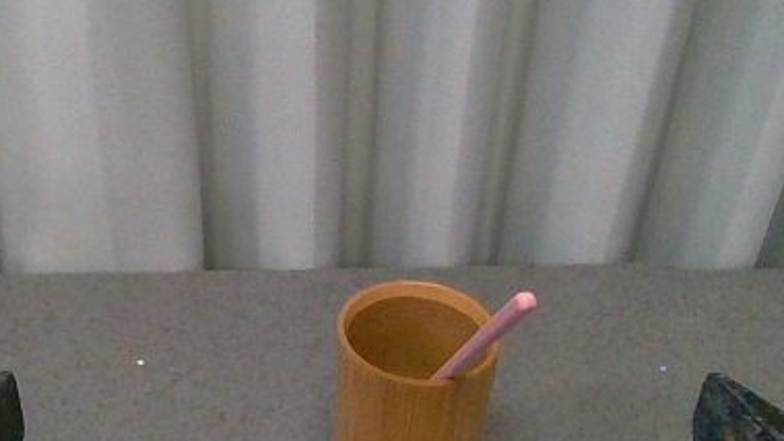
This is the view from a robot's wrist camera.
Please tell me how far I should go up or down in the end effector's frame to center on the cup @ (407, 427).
8.7 inches down
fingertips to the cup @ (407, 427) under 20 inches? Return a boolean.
True
